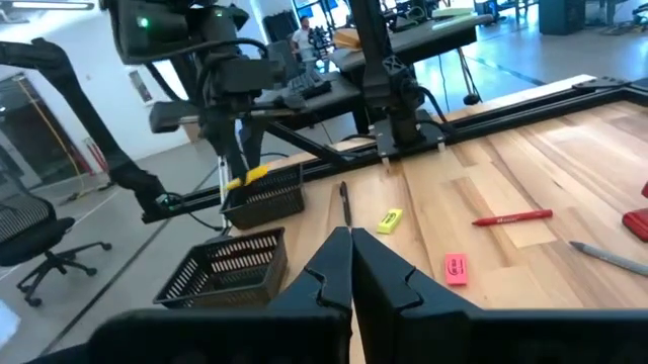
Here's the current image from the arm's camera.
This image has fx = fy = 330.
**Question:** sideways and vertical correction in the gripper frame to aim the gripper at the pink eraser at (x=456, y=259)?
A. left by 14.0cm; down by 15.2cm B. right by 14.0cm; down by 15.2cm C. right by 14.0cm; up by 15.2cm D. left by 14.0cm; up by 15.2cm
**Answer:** B

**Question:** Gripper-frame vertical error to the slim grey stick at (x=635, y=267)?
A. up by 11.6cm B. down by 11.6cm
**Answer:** B

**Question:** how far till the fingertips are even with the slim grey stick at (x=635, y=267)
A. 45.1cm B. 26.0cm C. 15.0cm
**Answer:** C

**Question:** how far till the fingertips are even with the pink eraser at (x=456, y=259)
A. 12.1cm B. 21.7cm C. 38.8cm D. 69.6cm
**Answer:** B

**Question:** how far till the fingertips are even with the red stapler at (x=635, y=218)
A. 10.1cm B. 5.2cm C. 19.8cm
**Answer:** C

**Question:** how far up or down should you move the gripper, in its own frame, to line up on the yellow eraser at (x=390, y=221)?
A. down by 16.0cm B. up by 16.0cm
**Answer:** A

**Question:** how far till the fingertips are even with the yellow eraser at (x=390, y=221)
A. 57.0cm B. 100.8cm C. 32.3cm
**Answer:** C

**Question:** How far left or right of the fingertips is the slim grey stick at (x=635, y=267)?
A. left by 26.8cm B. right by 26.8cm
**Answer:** B

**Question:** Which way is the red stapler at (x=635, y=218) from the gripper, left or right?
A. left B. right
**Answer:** B

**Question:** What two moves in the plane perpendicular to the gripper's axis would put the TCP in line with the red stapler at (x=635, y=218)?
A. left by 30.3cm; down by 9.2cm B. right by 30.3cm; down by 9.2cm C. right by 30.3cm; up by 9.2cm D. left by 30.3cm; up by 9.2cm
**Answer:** B

